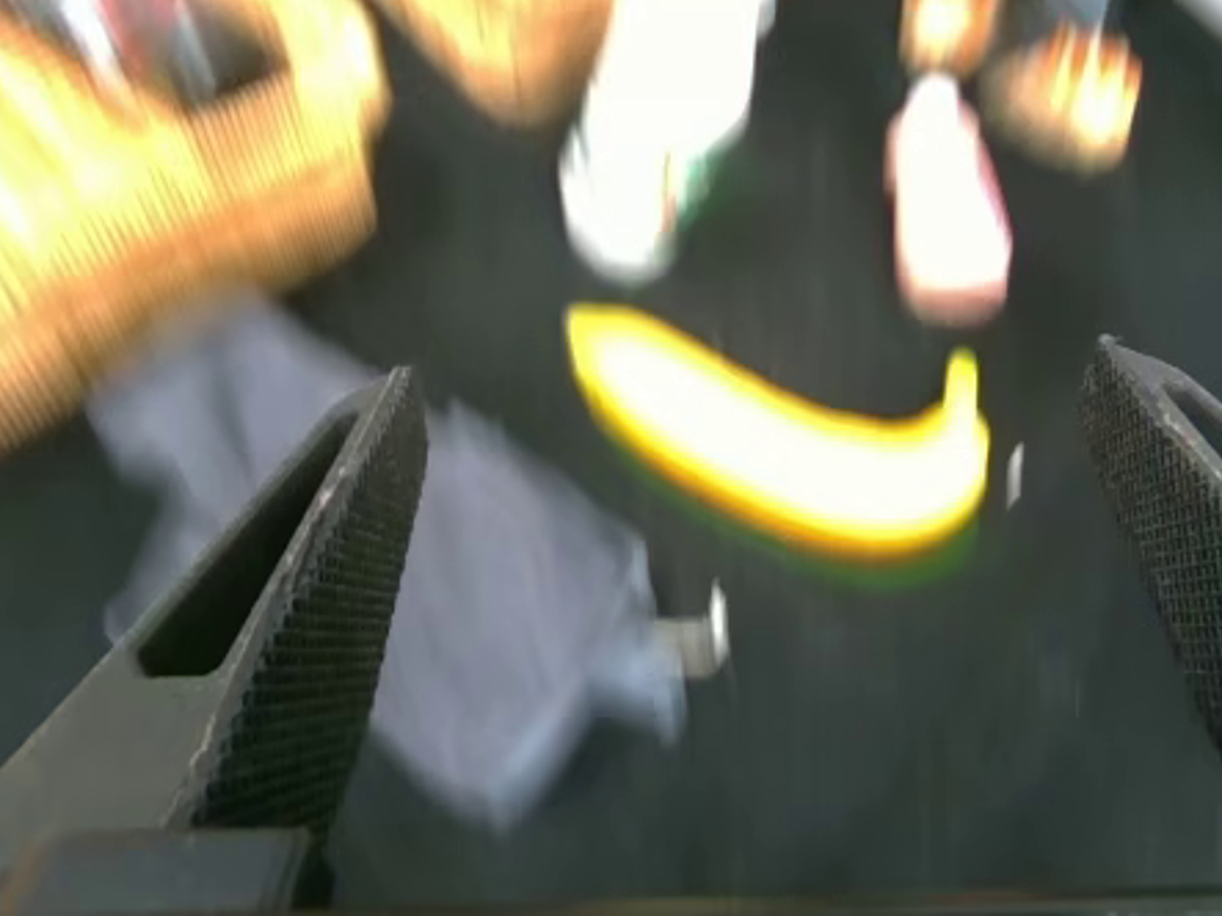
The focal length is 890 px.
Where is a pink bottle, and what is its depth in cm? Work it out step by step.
Location: (953, 227)
Opposite edges: (895, 206), (999, 194)
Apparent size = √((999 − 895)² + (206 − 194)²) = 105 px
Actual size ≈ 5.1 cm
Depth = focal length × actual size / apparent size = 890 × 5.1 / 105 = 43.2 cm
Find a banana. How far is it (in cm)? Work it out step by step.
Location: (859, 486)
Opposite edges: (598, 415), (986, 465)
Apparent size = √((986 − 598)² + (465 − 415)²) = 391 px
Actual size ≈ 15.9 cm
Depth = focal length × actual size / apparent size = 890 × 15.9 / 391 = 36.2 cm
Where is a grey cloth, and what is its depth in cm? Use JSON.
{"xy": [522, 652], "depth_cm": 24.7}
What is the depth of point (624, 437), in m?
0.341
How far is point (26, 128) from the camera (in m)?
0.309
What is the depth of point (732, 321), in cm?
38.8
